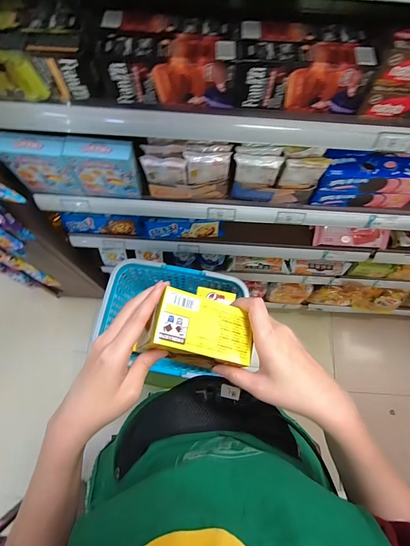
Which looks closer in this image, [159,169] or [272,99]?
[272,99]

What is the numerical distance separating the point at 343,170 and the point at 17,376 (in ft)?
5.012

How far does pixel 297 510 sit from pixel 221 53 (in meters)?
0.545

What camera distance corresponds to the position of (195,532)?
0.220 meters

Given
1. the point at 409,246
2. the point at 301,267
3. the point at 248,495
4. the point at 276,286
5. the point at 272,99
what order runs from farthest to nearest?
the point at 276,286 > the point at 301,267 > the point at 409,246 > the point at 272,99 > the point at 248,495

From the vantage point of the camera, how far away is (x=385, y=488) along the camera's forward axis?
1.000 feet

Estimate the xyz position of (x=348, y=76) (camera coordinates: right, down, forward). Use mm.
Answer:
(209, -286, 447)

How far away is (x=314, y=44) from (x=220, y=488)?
22.46 inches

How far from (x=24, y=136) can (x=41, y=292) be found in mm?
1032

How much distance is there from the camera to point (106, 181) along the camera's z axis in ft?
2.028

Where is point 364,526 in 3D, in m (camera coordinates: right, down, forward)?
(0.138, 0.218, 0.263)

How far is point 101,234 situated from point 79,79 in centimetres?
45.6

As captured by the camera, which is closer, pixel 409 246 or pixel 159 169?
pixel 159 169

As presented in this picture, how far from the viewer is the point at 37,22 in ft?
1.445

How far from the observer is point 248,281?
1152mm

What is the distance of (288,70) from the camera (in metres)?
0.441

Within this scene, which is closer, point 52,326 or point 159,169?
point 159,169

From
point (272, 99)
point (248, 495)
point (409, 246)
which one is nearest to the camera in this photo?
point (248, 495)

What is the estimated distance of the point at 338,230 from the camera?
0.862 meters

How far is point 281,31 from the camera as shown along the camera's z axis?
1.471 ft

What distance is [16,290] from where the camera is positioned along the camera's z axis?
137.2cm

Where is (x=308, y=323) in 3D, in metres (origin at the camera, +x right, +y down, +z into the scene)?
(0.497, 0.244, 1.466)

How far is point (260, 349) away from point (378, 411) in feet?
4.742
